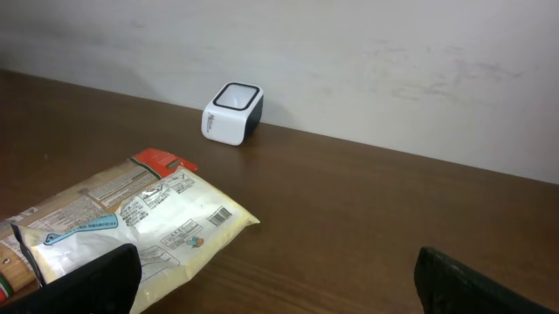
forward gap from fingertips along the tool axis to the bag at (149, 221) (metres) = 0.16
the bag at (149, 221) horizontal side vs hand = left
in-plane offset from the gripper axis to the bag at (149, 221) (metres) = 0.13 to the left / 0.11 down
